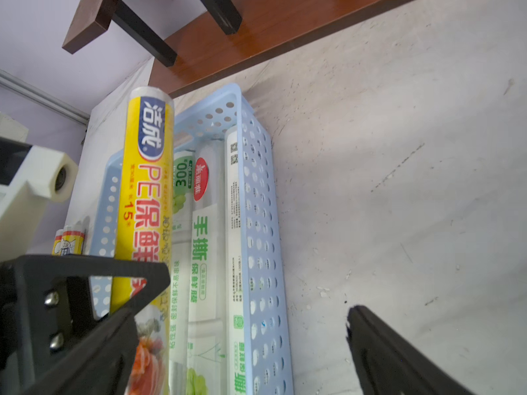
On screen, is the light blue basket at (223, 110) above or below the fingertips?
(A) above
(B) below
(A)
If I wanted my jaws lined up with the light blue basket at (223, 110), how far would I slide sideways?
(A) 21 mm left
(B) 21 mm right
(A)
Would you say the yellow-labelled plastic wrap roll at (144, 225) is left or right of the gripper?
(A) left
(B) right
(A)
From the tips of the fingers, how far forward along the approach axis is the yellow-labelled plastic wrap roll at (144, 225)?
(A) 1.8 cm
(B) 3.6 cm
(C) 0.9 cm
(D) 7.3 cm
(D)
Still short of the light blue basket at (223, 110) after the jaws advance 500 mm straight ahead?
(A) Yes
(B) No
(B)
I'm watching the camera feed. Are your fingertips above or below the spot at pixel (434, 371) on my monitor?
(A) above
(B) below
(A)
